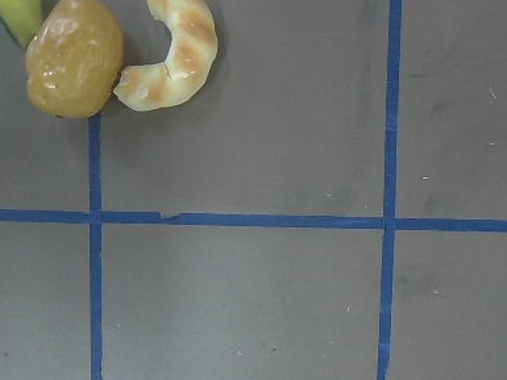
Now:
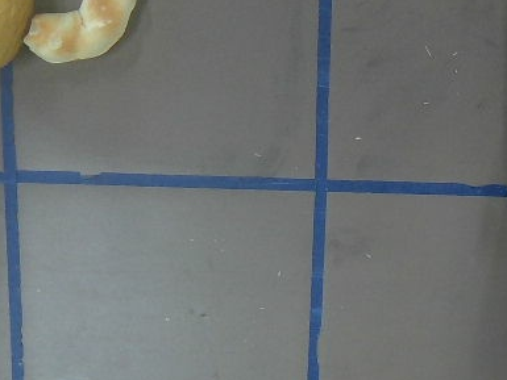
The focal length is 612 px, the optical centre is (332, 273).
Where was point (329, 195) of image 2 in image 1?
[397, 233]
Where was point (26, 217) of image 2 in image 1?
[109, 256]
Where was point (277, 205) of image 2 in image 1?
[346, 243]
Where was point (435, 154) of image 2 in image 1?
[501, 192]
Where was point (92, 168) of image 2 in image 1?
[172, 209]
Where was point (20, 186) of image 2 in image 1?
[104, 226]
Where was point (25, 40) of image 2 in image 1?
[115, 90]
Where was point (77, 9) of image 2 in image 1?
[162, 62]
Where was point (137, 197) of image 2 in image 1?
[213, 236]
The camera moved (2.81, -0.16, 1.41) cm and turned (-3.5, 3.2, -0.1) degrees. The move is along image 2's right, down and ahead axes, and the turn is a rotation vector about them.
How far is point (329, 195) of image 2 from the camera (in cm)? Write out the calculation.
Match in image 1: (397, 233)
Lens distortion: small
Without the rotation = (397, 233) rotated by (3.5, -3.2, 0.1) degrees = (363, 196)
Parallax in x = 363 - 329 = 34 px
Pixels from centre = 363 - 332 = 31 px
Depth = (focal length · move right - pixels from centre · move ahead) / parallax = (612 · 2.81 - 31 · 1.41) / 34 = (1719.72 - 43.71) / 34 = 1676.01 / 34 = 49.3 cm
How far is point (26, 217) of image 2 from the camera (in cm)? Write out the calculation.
Match in image 1: (109, 256)
Lens distortion: small
Without the rotation = (109, 256) rotated by (3.5, -3.2, 0.1) degrees = (69, 217)
Parallax in x = 69 - 26 = 43 px
Pixels from centre = 69 - 332 = -263 px
Depth = (focal length · move right - pixels from centre · move ahead) / parallax = (612 · 2.81 - (-263) · 1.41) / 43 = (1719.72 - (-370.83)) / 43 = 2090.55 / 43 = 48.6 cm
